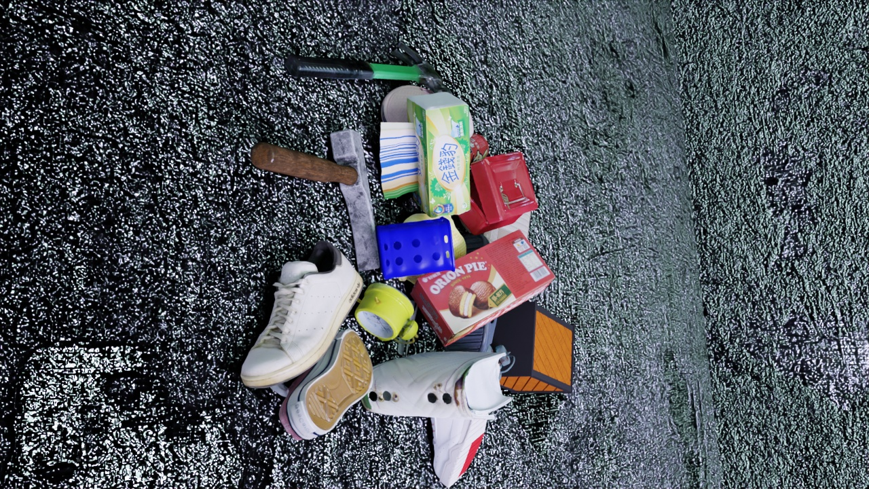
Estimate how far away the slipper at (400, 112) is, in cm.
115.5
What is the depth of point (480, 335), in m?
1.128
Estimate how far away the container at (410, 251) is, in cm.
100.2
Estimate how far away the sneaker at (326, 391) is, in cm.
84.3
